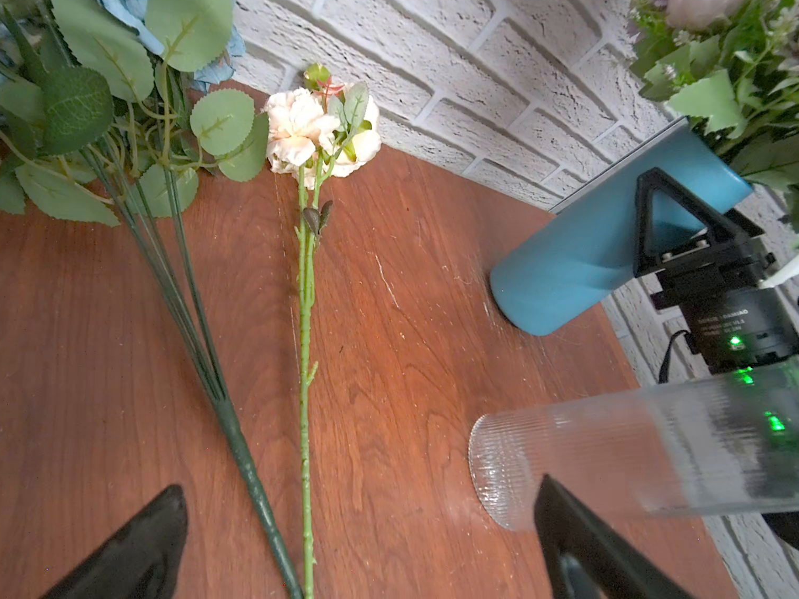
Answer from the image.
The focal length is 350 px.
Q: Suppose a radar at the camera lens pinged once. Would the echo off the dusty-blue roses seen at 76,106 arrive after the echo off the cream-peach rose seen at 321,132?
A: no
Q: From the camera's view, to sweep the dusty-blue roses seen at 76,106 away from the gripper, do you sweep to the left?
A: yes
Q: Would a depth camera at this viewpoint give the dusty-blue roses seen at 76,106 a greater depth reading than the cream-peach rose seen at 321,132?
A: no
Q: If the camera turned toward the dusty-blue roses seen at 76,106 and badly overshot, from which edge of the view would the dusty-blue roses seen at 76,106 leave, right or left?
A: right
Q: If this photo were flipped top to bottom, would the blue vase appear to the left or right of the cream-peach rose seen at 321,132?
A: right
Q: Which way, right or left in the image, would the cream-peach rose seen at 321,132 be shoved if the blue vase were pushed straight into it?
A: left
